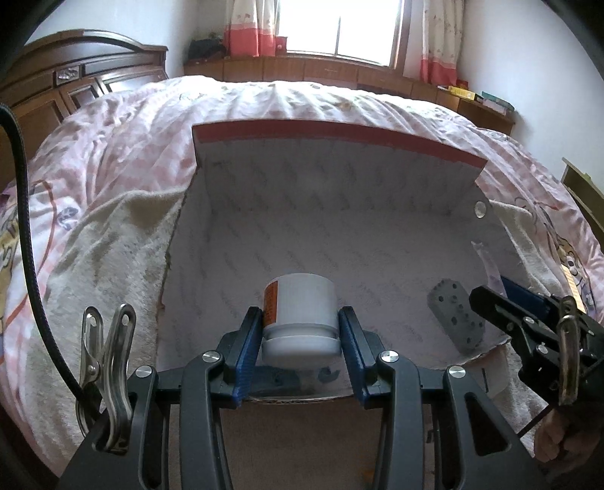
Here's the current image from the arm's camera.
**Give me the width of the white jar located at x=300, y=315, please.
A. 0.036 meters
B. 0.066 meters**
A

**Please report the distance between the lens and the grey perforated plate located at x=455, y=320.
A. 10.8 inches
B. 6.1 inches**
B

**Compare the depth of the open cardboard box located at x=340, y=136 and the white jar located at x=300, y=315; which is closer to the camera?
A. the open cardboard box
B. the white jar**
B

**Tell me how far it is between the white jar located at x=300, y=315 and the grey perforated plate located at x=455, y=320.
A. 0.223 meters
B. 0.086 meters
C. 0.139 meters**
C

